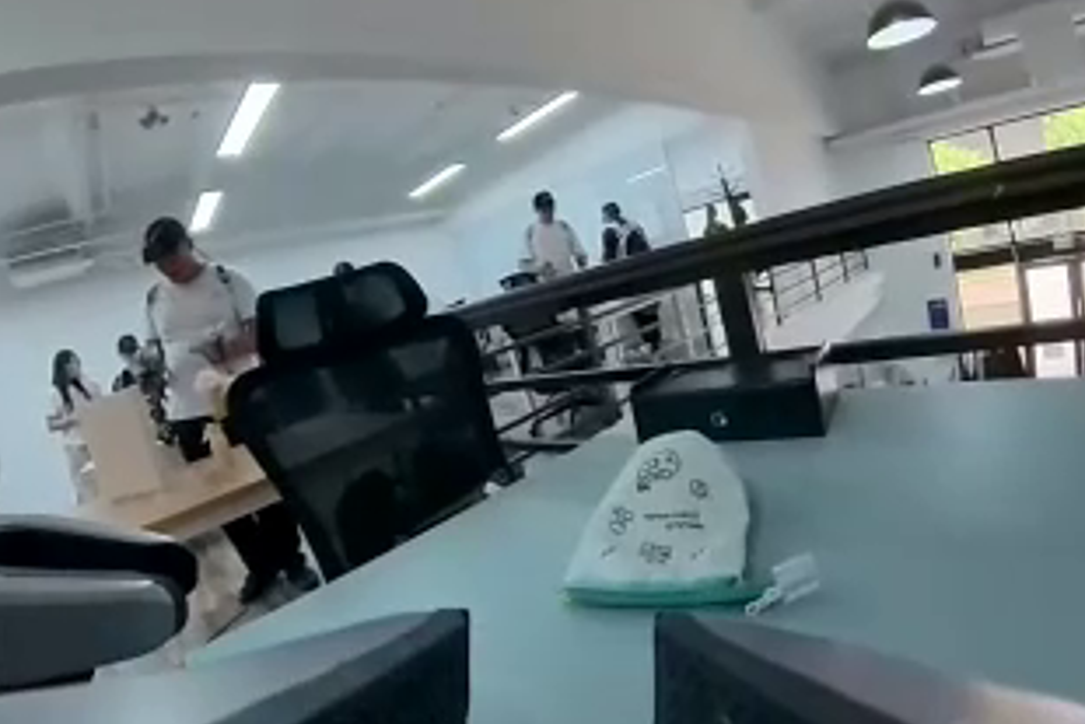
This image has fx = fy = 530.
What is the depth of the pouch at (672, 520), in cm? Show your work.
True span ≈ 14.1 cm
Endpoints: (585, 526), (749, 516)
Span in the image = √((749 − 585)² + (526 − 516)²) = 164 px
Depth = focal length × true span ÷ span in the image = 530 × 14.1 ÷ 164 = 45.6 cm
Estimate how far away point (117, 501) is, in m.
1.285
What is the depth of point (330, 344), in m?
1.013
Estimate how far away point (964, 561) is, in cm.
29.5
